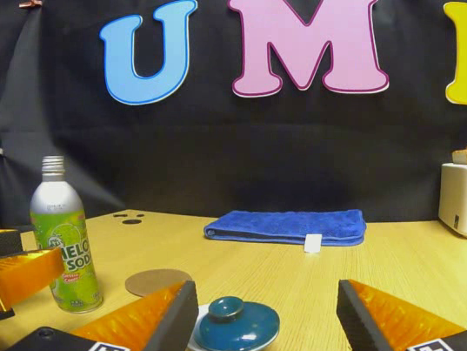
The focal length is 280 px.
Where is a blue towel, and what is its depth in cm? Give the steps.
Location: (239, 226)
Endpoints: (204, 227), (365, 227)
Apparent size = 365 - 204 = 161 px
True size ~ 36.9 cm
Depth = focal length * true size / apparent size = 280 * 36.9 / 161 = 64.2 cm
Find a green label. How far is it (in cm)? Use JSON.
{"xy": [61, 228], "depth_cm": 22.3}
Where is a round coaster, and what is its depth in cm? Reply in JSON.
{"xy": [150, 280], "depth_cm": 35.8}
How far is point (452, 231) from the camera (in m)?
0.537
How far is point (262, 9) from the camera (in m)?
0.630
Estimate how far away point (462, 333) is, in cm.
6.4
